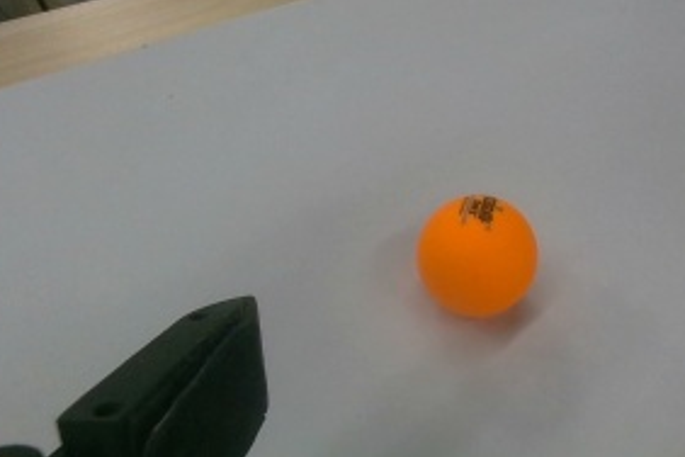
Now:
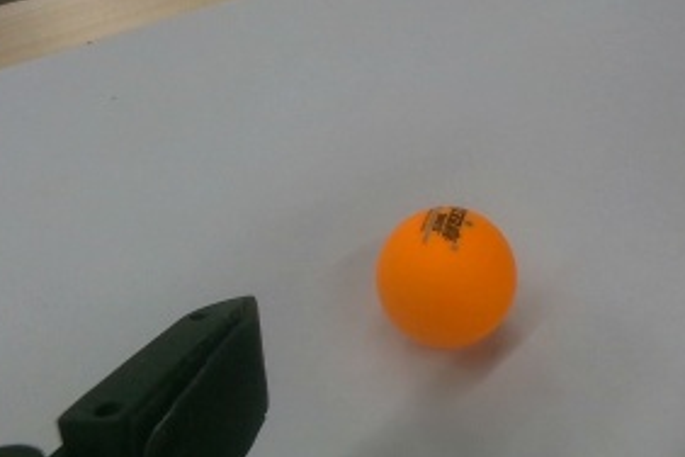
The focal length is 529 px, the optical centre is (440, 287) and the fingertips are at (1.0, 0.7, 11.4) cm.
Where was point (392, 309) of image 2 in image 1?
[430, 283]
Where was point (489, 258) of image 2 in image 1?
[515, 240]
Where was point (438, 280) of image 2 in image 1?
[473, 256]
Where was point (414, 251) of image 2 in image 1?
[452, 232]
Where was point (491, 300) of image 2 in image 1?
[516, 276]
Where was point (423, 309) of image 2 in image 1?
[458, 283]
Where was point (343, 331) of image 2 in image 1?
[381, 305]
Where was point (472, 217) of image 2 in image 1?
[502, 204]
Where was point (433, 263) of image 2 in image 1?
[469, 243]
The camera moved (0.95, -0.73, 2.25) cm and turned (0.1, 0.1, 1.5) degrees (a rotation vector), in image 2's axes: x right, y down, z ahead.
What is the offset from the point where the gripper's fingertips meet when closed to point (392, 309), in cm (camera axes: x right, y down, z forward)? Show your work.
Same point in image 1: (430, 283)
Lens distortion: small
With the camera's turn undone = (430, 283) rotated by (-0.1, -0.1, -1.5) degrees = (429, 284)
Shift in x = 429 - 392 = 37 px
Pixels from centre = 429 - 440 = -11 px
Depth = (focal length × move right - pixels from centre × move ahead) / shift = (529 × 0.95 - (-11) × 2.25) / 37 = (502.55 - (-24.75)) / 37 = 527.3 / 37 = 14.3 cm
Right of the camera = (x - centre x) × depth / focal length = (392 - 440) × 14.3 / 529 = -1.3 cm
Down from the camera = (y - centre y) × depth / focal length = (309 - 287) × 14.3 / 529 = 0.6 cm
From the fingertips = (right, down, depth) - fingertips = (-1.3, 0.6, 14.3) - (1.0, 0.7, 11.4) = (-2.3, -0.1, 2.9) cm
Between the fingers? no
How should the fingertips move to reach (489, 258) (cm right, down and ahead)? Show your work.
Same point in image 1: (515, 240)
Lens distortion: small
With the camera's turn undone = (515, 240) rotated by (-0.1, -0.1, -1.5) degrees = (513, 239)
Shift in x = 513 - 489 = 24 px
Pixels from centre = 513 - 440 = 73 px
Depth = (focal length × move right - pixels from centre × move ahead) / shift = (529 × 0.95 - 73 × 2.25) / 24 = (502.55 - 164.25) / 24 = 338.3 / 24 = 14.1 cm
Right of the camera = (x - centre x) × depth / focal length = (489 - 440) × 14.1 / 529 = 1.3 cm
Down from the camera = (y - centre y) × depth / focal length = (258 - 287) × 14.1 / 529 = -0.8 cm
From the fingertips = (right, down, depth) - fingertips = (1.3, -0.8, 14.1) - (1.0, 0.7, 11.4) = (0.3, -1.5, 2.7) cm
Between the fingers? no
